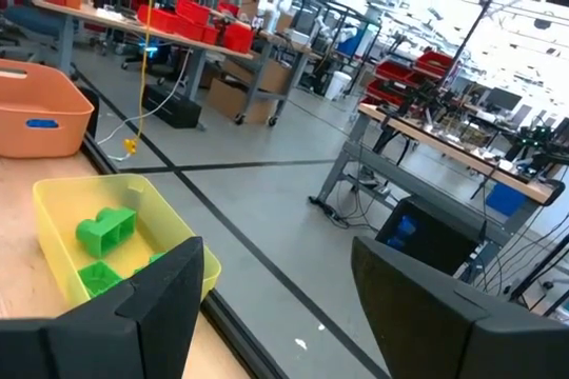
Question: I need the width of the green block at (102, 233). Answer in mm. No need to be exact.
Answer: 42mm

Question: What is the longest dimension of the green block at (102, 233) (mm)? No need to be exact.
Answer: 67mm

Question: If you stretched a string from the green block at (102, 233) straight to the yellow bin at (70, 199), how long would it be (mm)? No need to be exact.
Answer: 57mm

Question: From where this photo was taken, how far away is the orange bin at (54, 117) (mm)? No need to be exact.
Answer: 460mm

